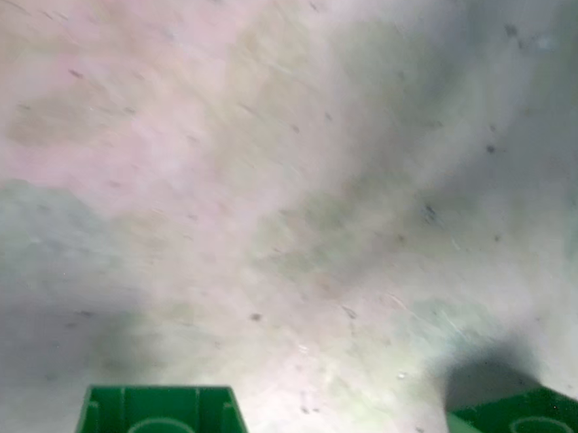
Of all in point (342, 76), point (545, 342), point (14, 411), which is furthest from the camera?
point (545, 342)

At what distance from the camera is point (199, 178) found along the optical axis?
0.423ft

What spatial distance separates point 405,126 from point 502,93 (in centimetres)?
3.1

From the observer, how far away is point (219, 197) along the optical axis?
5.15 inches

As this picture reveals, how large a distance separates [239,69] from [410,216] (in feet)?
0.22

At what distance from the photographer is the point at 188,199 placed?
0.13m

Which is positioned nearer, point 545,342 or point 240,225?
point 240,225

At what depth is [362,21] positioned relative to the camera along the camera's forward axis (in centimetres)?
14.4

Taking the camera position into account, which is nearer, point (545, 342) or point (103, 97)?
point (103, 97)

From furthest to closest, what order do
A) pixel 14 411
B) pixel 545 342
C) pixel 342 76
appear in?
pixel 545 342
pixel 342 76
pixel 14 411

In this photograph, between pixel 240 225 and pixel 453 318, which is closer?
pixel 240 225

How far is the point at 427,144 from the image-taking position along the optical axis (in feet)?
0.49

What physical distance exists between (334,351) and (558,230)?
77 millimetres

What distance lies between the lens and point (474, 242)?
6.15 inches

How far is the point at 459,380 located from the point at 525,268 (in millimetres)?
38

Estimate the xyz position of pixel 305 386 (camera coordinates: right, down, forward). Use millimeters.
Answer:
(3, 48, 140)

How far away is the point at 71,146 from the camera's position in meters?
0.12

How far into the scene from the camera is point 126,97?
0.398ft

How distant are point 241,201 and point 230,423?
62 millimetres

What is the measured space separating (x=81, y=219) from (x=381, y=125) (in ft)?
0.31

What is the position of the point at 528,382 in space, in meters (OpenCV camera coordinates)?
(0.069, 0.048, 0.163)

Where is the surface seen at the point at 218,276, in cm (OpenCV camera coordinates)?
(-2.1, 1.7, 13.1)

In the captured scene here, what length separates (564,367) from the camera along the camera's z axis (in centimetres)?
16.6
